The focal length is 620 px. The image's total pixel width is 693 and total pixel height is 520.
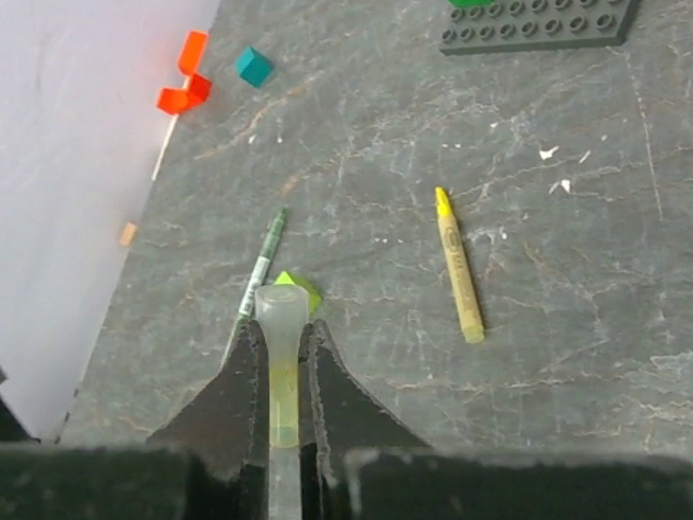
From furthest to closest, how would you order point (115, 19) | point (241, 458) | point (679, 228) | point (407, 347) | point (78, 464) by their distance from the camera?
point (115, 19) → point (407, 347) → point (679, 228) → point (241, 458) → point (78, 464)

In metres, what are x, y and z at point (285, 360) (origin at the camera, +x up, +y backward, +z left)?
(-0.018, -0.113, 0.011)

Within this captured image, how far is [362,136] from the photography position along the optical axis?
0.478m

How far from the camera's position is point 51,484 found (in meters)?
0.032

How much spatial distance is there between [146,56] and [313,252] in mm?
464

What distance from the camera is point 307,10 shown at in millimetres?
601

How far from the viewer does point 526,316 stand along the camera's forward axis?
333 mm

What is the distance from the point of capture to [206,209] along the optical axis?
1.989 ft

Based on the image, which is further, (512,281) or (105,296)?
(105,296)

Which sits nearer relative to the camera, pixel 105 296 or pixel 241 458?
pixel 241 458

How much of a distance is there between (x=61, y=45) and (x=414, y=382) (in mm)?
603

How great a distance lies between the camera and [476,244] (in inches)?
14.59

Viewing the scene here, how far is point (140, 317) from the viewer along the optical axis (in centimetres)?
63.1

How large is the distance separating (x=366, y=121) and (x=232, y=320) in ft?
0.637

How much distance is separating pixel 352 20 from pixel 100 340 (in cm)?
43.2

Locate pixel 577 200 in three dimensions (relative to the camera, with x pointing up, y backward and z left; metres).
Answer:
(0.031, -0.336, -0.120)

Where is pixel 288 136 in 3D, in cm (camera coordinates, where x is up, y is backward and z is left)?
(10.9, -54.8, 5.2)

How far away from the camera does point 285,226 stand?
1.665ft

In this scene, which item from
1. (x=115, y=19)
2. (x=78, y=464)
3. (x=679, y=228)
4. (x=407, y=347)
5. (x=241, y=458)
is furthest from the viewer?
(x=115, y=19)

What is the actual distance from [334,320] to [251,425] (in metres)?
0.345

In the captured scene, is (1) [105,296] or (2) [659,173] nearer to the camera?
(2) [659,173]

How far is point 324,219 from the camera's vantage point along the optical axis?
475 millimetres

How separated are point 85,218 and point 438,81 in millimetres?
500
